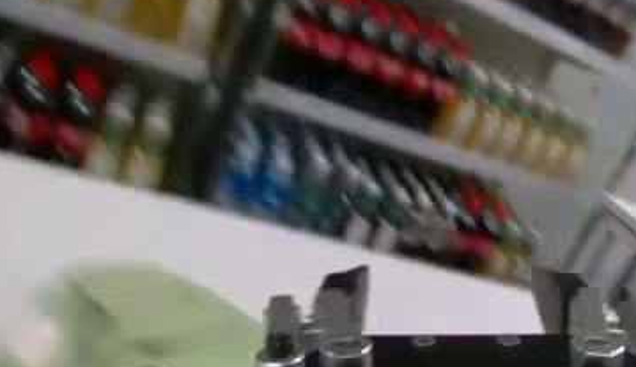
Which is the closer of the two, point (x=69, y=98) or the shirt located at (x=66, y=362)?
shirt located at (x=66, y=362)

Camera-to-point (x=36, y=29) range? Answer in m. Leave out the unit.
1.32

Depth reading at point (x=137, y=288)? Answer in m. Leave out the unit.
0.38

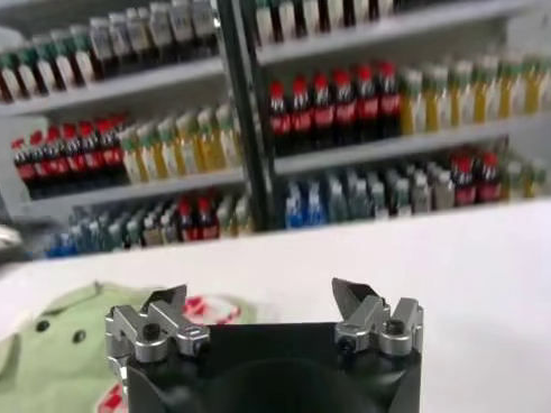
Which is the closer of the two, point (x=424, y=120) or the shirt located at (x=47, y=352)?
shirt located at (x=47, y=352)

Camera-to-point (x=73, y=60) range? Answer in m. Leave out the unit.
1.28

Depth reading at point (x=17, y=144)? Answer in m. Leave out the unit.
1.39

